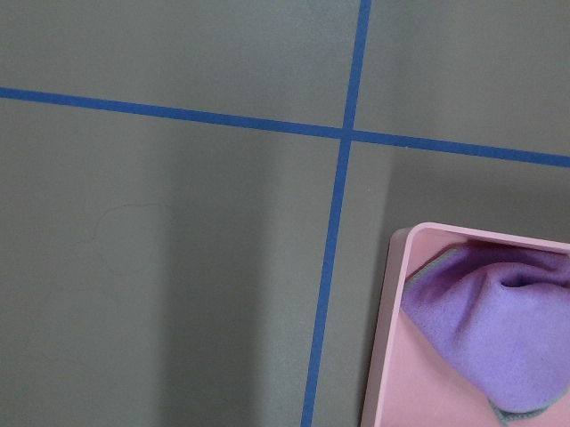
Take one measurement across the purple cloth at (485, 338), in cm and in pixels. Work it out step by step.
Physical span ≈ 12.5 cm
Endpoints: (485, 245), (485, 394)
Apparent span = 394 - 245 = 149 px
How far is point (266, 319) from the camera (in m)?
0.393
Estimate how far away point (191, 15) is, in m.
0.393
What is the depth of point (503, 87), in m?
0.377
